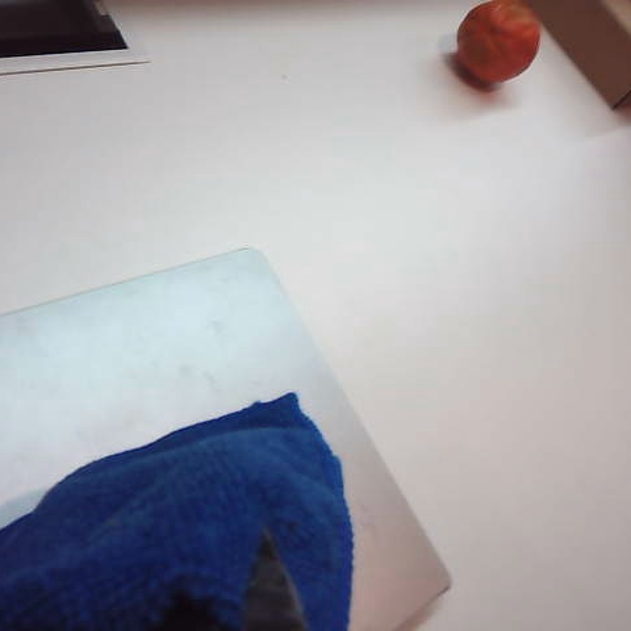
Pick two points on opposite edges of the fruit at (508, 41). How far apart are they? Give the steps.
Actual size ≈ 7.3 cm
Edge pixels: (458, 41), (538, 41)
Size in pixels = 538 − 458 = 80 px
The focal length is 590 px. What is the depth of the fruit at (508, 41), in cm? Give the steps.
Distance from the camera = focal length × actual size / size in pixels = 590 × 7.3 / 80 = 53.8 cm
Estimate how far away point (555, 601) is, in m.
0.362
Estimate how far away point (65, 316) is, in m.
0.317
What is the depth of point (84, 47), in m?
0.439
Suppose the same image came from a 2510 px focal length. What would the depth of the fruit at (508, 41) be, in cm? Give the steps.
Distance from the camera = focal length × actual size / size in pixels = 2510 × 7.3 / 80 = 229.0 cm
